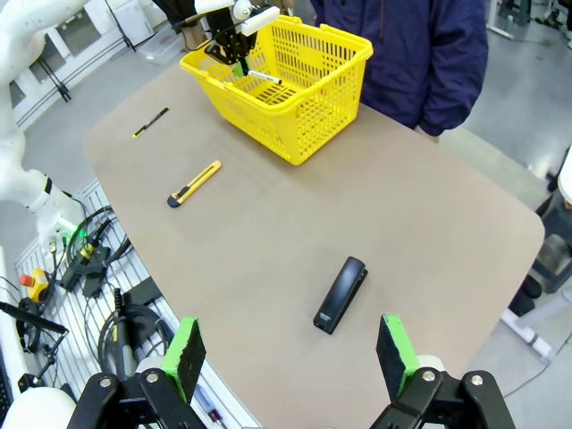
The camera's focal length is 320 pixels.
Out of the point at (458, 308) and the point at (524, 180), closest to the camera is the point at (458, 308).
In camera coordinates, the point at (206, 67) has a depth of 68.0 cm.
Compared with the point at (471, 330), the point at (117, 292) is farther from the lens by 29.2 cm.
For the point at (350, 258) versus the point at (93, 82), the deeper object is the point at (93, 82).
